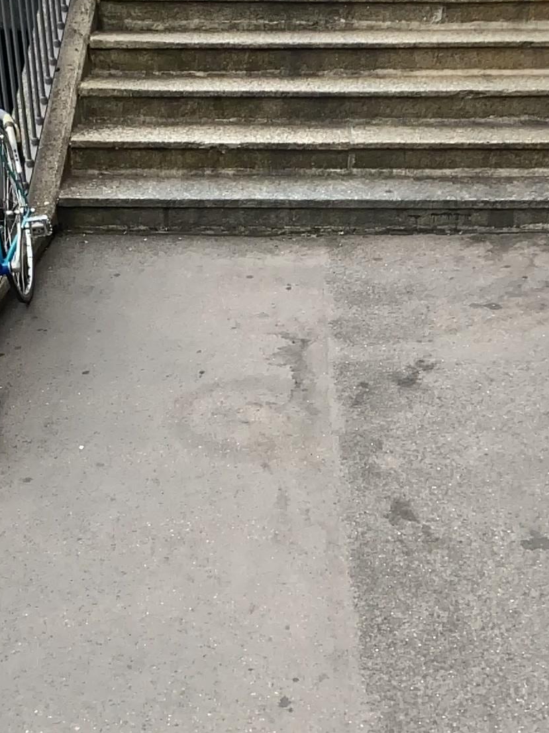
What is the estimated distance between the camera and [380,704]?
7.00ft

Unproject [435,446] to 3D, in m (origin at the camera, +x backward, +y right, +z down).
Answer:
(-3.02, 0.46, 0.23)

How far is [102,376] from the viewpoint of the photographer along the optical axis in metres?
3.44

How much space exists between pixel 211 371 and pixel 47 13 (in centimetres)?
210

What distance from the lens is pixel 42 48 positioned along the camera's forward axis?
14.9 feet

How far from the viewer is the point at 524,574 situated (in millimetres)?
2485

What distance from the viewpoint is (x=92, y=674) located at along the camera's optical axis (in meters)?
2.20

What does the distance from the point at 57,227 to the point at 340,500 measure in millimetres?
2518

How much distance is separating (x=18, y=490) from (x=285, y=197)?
237cm

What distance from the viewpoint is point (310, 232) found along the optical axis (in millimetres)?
4652

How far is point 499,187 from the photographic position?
15.9 ft

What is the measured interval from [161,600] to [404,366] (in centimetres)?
136

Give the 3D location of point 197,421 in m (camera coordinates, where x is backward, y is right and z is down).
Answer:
(-3.17, -0.23, 0.16)

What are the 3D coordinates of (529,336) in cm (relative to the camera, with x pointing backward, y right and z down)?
(-365, 88, -10)

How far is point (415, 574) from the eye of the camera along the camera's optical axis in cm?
250

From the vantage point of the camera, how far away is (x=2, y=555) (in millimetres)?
2561
